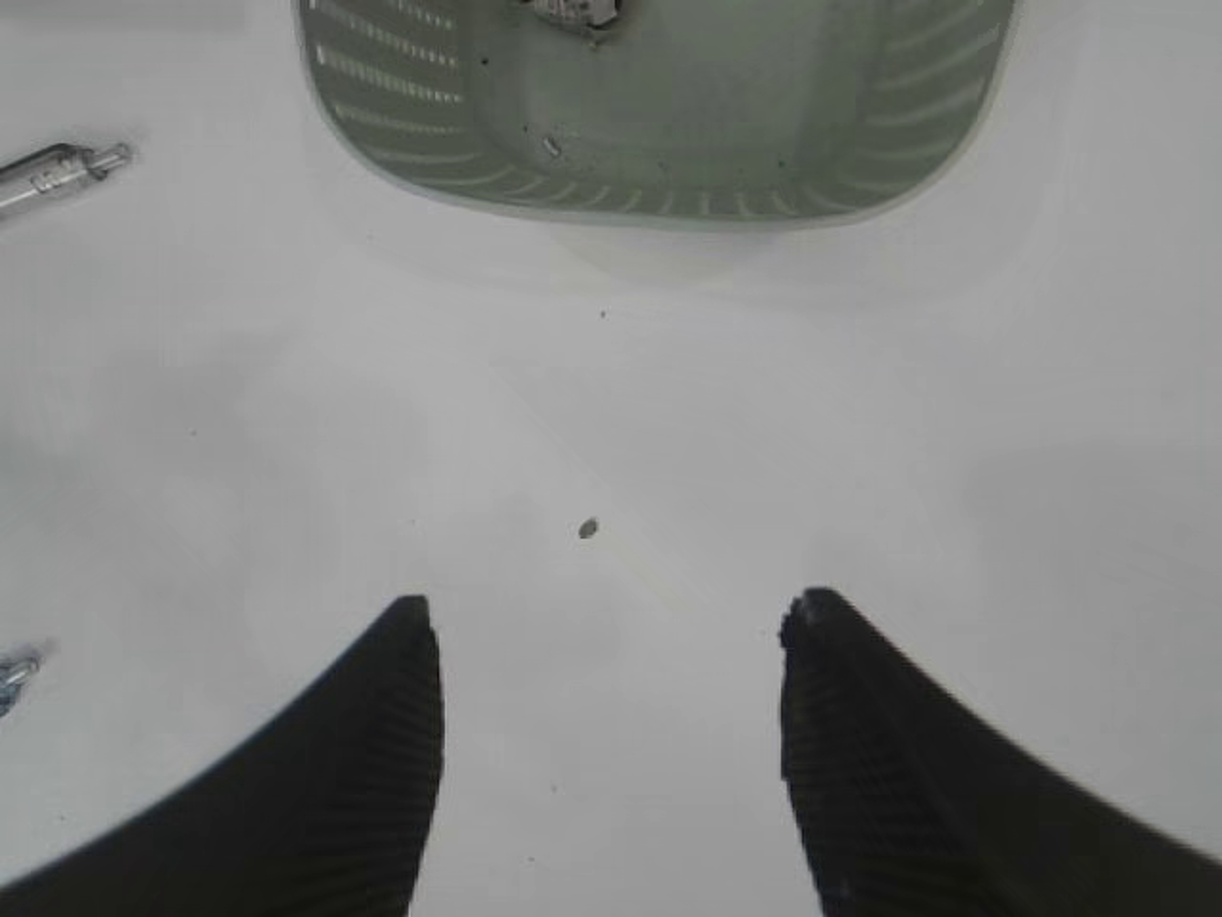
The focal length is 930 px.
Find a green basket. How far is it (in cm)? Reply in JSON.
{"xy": [650, 115], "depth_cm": 28.7}
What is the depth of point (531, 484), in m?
0.309
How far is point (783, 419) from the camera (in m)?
0.297
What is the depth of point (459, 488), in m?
0.312
